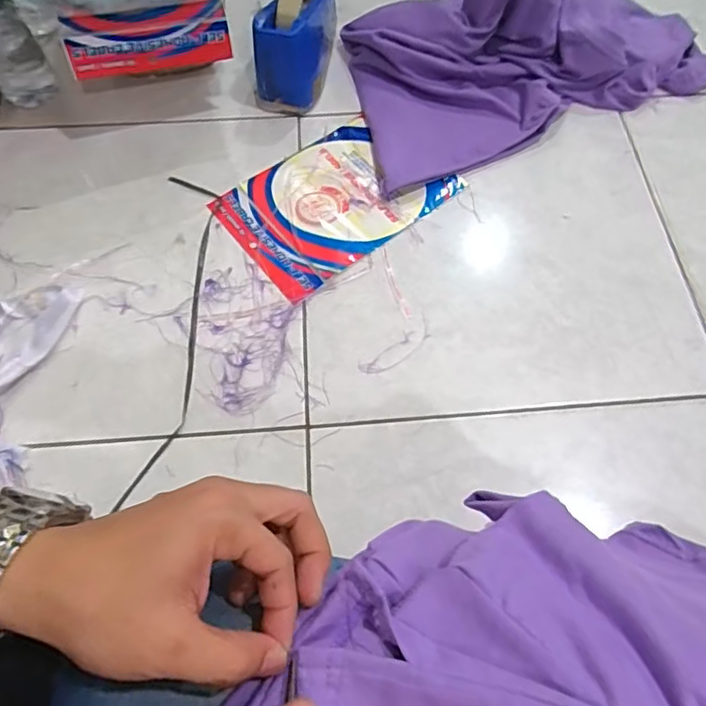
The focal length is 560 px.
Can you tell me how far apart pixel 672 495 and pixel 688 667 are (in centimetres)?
24.2

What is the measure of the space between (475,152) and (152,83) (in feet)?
1.37

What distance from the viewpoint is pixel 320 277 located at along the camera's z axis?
0.58 meters

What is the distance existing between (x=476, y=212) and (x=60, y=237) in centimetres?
45.1

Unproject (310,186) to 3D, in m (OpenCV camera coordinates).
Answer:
(-0.048, -0.188, 0.629)

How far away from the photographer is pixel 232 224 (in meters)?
0.61

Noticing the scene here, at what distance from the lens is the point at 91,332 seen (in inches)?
22.18

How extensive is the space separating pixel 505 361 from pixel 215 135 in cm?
43.6

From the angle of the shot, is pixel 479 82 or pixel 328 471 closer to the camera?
pixel 328 471

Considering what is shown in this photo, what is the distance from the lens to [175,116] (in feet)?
2.24

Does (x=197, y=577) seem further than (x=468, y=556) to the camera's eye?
No

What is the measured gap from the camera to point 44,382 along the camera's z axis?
0.54 m

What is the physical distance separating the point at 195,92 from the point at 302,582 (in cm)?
62.6

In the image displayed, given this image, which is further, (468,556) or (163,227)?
(163,227)

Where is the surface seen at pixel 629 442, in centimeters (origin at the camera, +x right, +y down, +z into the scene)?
(24.5, 7.9, 49.9)

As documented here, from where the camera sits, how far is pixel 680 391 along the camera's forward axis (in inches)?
20.30

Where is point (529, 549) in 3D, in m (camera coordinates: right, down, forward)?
(0.095, 0.105, 0.306)

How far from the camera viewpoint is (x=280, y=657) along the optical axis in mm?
261

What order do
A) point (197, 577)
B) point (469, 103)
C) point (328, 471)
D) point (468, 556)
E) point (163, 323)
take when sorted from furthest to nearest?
point (469, 103)
point (163, 323)
point (328, 471)
point (468, 556)
point (197, 577)

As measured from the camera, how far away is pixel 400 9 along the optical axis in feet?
2.18

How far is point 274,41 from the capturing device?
603 millimetres

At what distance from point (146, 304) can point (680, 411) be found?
0.52m

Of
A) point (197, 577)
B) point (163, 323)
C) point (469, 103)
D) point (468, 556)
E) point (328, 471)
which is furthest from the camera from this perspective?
point (469, 103)
